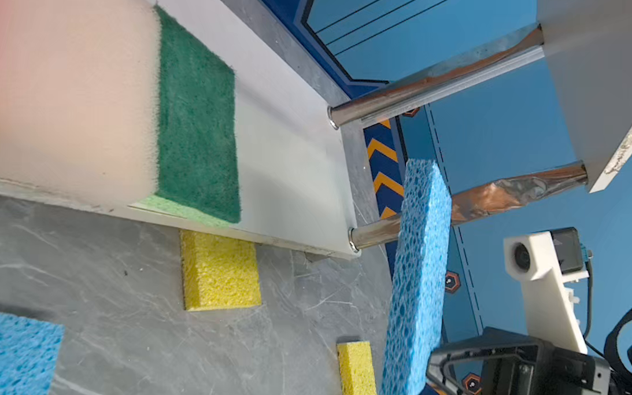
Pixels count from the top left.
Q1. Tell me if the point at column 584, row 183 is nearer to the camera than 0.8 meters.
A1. Yes

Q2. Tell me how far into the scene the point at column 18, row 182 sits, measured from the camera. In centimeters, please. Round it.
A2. Looks like 18 centimeters.

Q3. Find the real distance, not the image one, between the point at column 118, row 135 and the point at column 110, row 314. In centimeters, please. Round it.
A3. roughly 13 centimeters

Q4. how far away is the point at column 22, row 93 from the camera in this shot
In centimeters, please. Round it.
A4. Looks like 17 centimeters.

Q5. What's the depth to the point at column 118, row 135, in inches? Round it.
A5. 8 inches.

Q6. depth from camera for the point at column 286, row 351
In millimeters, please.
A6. It's 413 millimeters away.

